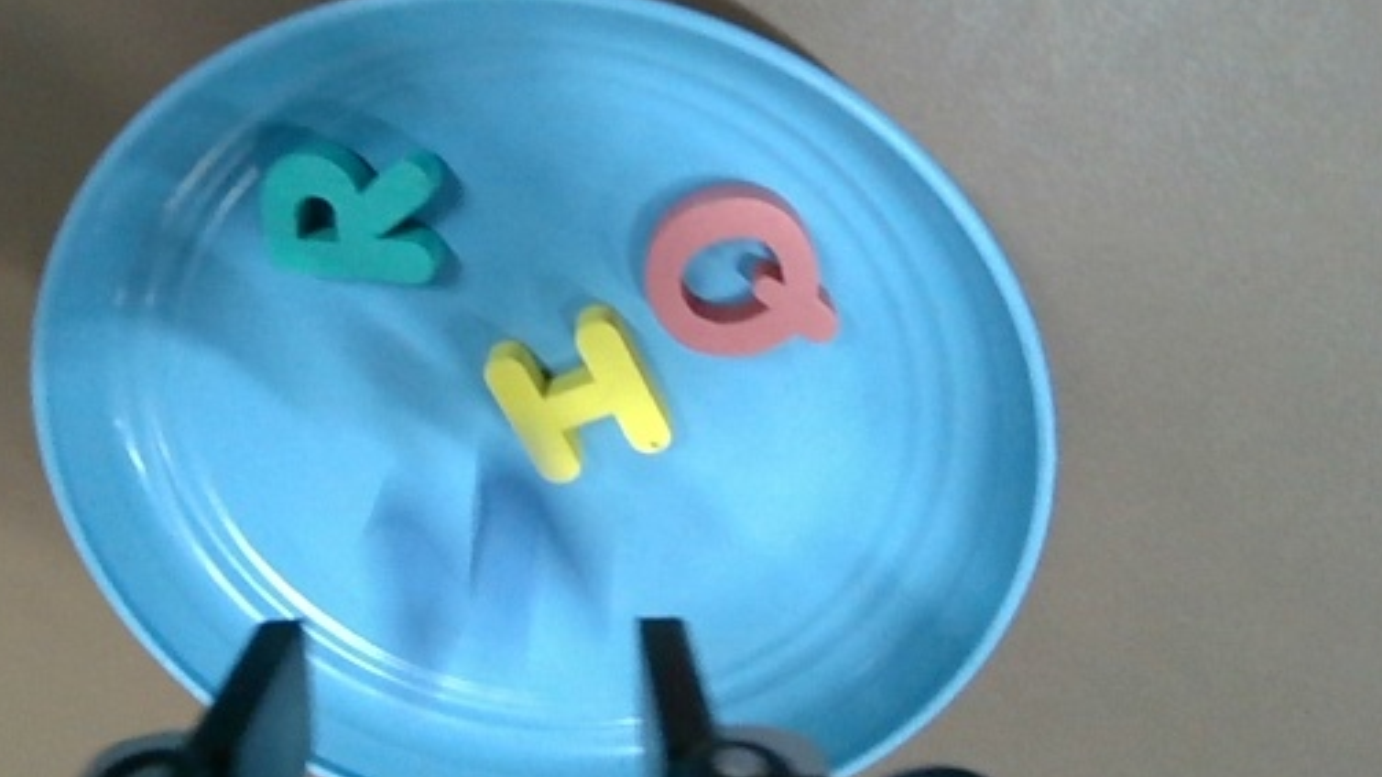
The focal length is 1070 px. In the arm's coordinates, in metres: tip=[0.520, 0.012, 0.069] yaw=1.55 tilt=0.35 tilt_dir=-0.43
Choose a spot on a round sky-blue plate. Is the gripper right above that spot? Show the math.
Round sky-blue plate: pixel (152, 523)
Going straight down, the gripper lands at: (526, 454)
Offset right in the image: about -0.085 m
Offset up in the image: about -0.025 m
Image right, in the arm's axes = (cos(yaw), sin(yaw)) = (cos(1.55), sin(1.55)) = (0.021, 1.000)
Image up, in the arm's axes = (-sin(yaw), cos(yaw)) = (-1.000, 0.021)
Move = offset right * image right + offset up * image up = -0.085 * (0.021, 1.000) + (-0.025) * (-1.000, 0.021) = (0.023, -0.086) m
Target = tip + move = (0.520, 0.012) + (0.023, -0.086) = (0.543, -0.074) m
Distance to move = sqrt(0.023^2 + (-0.086)^2) = 0.089 m
Lined up (within 0.02 m)? 0.089 >= 0.02, so no
